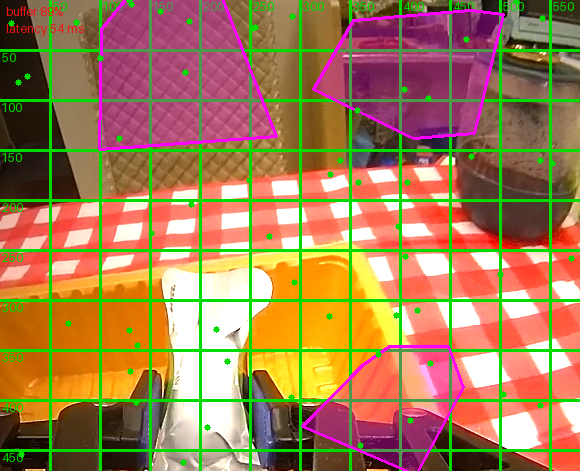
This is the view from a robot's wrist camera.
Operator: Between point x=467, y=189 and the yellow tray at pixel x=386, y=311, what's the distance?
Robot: 22.6 cm
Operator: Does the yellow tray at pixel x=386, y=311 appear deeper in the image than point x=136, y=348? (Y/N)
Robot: N
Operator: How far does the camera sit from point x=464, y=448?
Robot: 7.8 cm
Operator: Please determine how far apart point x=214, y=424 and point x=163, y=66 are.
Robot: 100.3 cm
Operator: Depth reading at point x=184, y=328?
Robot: 14.8 cm
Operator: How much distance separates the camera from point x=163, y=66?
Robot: 98.8 cm
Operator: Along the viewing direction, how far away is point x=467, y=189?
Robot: 43.1 cm
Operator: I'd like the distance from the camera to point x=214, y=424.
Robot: 11.9 cm
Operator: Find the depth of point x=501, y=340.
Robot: 31.8 cm
